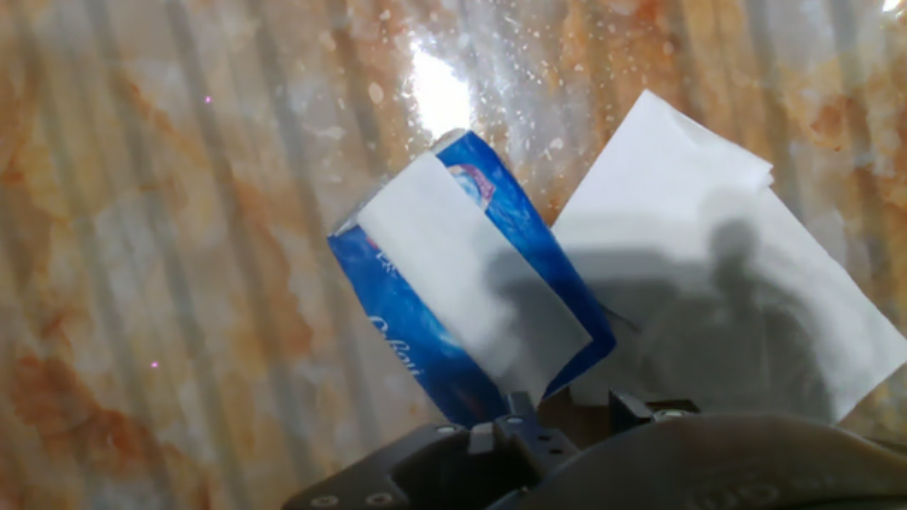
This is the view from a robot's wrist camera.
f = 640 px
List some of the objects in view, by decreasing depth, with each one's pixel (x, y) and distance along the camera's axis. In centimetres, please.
white paper napkin: [727, 302], 37.7 cm
blue tissue pack: [455, 383], 34.3 cm

